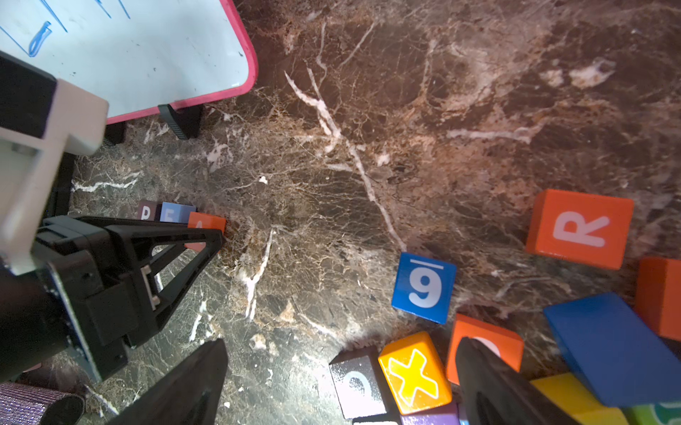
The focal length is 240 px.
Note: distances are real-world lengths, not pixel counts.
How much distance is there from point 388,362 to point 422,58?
175 millimetres

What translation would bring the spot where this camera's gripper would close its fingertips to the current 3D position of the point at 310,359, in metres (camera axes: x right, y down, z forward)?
(-0.019, 0.043, 0.076)

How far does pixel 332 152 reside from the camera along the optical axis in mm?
177

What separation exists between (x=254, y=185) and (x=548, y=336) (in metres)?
0.212

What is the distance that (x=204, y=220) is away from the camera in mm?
203

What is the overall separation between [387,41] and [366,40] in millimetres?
17

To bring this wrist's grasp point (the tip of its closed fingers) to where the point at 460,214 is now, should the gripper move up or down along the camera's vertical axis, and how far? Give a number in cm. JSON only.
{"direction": "up", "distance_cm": 5.3}

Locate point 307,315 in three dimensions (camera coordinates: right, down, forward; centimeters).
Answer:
(-2.1, 6.6, 17.5)

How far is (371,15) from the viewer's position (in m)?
0.173

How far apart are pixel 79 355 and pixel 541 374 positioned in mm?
235

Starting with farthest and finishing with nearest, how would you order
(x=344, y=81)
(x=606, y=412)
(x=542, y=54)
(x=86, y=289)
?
(x=344, y=81), (x=542, y=54), (x=86, y=289), (x=606, y=412)

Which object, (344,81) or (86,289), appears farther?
(344,81)

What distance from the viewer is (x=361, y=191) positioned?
6.52 inches

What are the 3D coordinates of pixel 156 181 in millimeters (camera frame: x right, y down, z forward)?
(-195, -37, 259)

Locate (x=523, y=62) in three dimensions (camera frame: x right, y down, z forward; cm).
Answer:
(10.4, -8.1, 13.3)

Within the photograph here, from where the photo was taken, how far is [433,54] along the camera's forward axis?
0.153 m

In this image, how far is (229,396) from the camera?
19.7 centimetres

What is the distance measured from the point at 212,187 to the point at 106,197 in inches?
7.31

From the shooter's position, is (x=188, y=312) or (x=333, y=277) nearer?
(x=333, y=277)

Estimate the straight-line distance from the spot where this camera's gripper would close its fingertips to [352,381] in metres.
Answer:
0.063

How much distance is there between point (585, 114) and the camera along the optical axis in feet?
0.397

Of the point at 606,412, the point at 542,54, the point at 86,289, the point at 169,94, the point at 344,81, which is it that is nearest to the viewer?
the point at 606,412

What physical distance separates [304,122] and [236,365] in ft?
0.633

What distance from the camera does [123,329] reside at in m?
0.123

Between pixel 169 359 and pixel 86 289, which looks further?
pixel 169 359

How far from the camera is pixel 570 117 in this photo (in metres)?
0.123

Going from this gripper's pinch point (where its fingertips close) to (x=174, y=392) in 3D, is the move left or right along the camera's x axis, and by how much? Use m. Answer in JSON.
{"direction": "left", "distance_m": 0.047}
